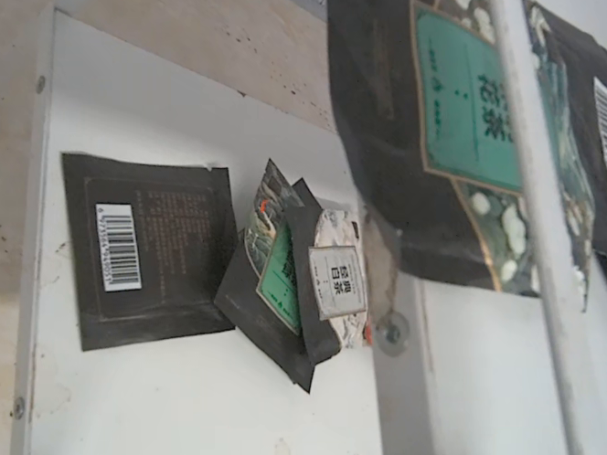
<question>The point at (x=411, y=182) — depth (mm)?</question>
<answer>118 millimeters</answer>
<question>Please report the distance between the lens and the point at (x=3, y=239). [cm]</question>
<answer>38.9 centimeters</answer>
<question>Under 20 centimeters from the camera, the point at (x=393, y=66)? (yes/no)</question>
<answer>Yes</answer>
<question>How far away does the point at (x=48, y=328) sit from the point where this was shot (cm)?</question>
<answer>23.5 centimeters</answer>
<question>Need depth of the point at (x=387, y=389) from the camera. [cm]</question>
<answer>11.4 centimeters</answer>
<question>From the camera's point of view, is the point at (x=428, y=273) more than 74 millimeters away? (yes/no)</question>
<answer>Yes</answer>
